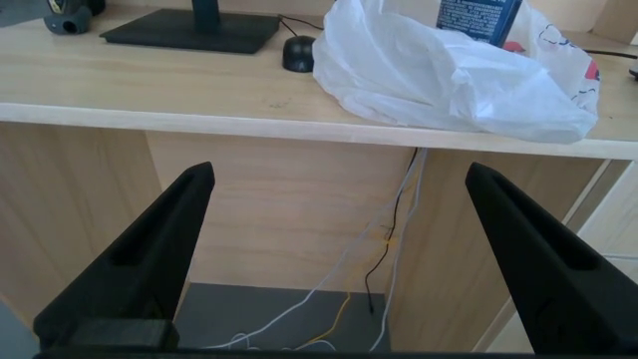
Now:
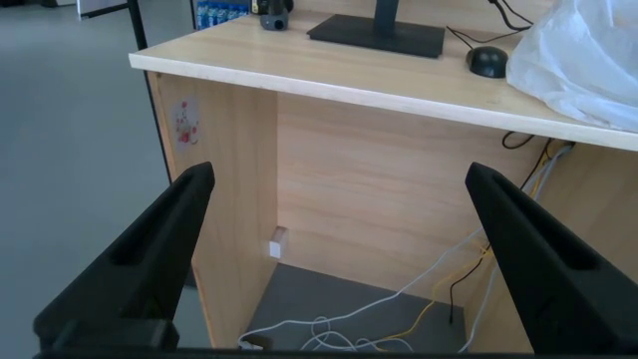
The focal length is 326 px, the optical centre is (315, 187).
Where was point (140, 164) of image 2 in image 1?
hidden
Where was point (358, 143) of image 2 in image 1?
[235, 147]
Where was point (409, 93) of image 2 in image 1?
[179, 105]
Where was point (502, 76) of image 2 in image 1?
[311, 69]
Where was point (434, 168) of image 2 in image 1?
[319, 164]
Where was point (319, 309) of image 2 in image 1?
[235, 324]
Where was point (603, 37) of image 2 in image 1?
[372, 22]
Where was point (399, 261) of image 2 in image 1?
[311, 261]
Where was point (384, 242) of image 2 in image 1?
[291, 244]
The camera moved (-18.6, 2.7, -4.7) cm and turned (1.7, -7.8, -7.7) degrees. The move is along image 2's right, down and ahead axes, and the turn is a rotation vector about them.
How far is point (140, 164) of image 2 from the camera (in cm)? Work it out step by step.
Same point in image 1: hidden, so can't triangulate
Depth by eye ≈ 186.2 cm
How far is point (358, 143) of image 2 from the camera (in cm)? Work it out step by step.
Same point in image 1: (235, 147)
Lens distortion: small
With the camera's turn undone = (235, 147) rotated by (-1.7, 7.8, 7.7) degrees = (286, 150)
Disparity in x = 286 − 358 = -72 px
Pixels from centre = 286 − 315 = -29 px
Depth = (focal length × move right − pixels from centre × move ahead) ÷ disparity = (326 × (-18.6) − (-29) × (-4.7)) ÷ (-72) = (-6063.6 − 136.3) ÷ (-72) = -6199.9 ÷ (-72) = 86.1 cm
